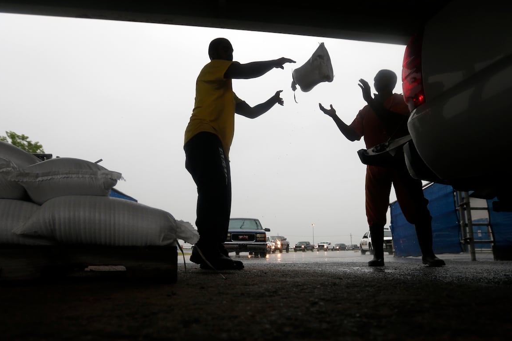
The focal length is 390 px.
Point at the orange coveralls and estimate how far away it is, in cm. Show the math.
Position in the image: (388, 175)
Opposite edges: (370, 106), (408, 221)
Size in pixels = sqrt((408 - 370)**2 + (221 - 106)**2) = 121 px
True size ~ 101.0 cm
Depth = focal length * true size / size in pixels = 390 * 101.0 / 121 = 325.5 cm
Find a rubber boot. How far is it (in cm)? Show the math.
Position in the image: (427, 244)
Opposite edges: (421, 222), (434, 267)
Size in pixels = sqrt((434 - 421)**2 + (267 - 222)**2) = 47 px
True size ~ 38.4 cm
Depth = focal length * true size / size in pixels = 390 * 38.4 / 47 = 318.6 cm
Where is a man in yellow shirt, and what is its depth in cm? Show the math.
Position in the image: (218, 147)
Opposite edges: (203, 268), (229, 41)
Size in pixels = sqrt((229 - 203)**2 + (268 - 41)**2) = 228 px
True size ~ 163.8 cm
Depth = focal length * true size / size in pixels = 390 * 163.8 / 228 = 280.2 cm
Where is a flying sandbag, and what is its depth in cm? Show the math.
Position in the image: (313, 70)
Opposite edges: (293, 90), (329, 53)
Size in pixels = sqrt((329 - 293)**2 + (90 - 53)**2) = 52 px
True size ~ 41.7 cm
Depth = focal length * true size / size in pixels = 390 * 41.7 / 52 = 312.8 cm
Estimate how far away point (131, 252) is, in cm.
205.0
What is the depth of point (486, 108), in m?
1.766
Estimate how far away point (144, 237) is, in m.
2.069
